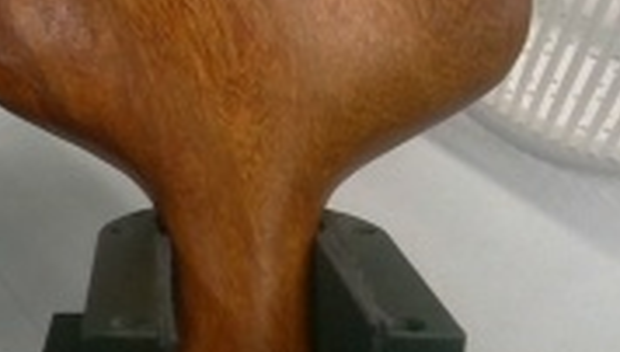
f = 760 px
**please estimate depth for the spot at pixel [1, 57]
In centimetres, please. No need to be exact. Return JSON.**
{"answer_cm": 9}

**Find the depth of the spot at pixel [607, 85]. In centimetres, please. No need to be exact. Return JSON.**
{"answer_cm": 26}

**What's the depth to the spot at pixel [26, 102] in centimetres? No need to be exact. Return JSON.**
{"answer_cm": 9}

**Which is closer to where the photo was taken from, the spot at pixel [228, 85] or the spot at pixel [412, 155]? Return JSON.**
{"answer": "spot at pixel [228, 85]"}

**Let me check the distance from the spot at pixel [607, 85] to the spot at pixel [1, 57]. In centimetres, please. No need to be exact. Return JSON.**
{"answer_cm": 22}

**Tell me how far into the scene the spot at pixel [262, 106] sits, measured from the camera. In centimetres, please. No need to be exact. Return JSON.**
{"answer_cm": 9}

